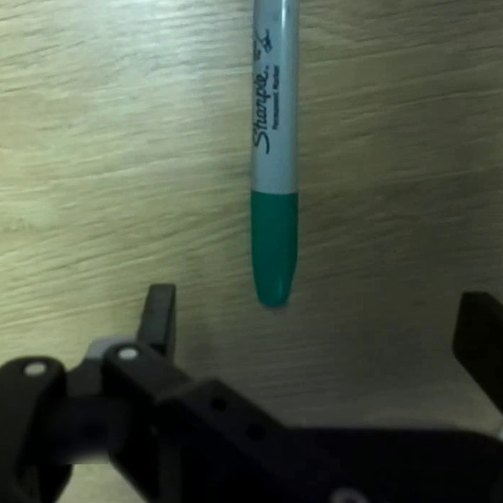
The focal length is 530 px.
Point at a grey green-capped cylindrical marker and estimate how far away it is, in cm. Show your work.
Pixel: (276, 164)
Endpoints: (252, 153), (297, 154)
Span in pixels = √((297 − 252)² + (154 − 153)²) = 45 px
Real span ≈ 1.8 cm
Depth = focal length × real span / span in pixels = 530 × 1.8 / 45 = 21.2 cm
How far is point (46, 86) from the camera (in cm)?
21.9
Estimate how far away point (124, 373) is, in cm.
10.9
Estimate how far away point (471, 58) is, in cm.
21.7
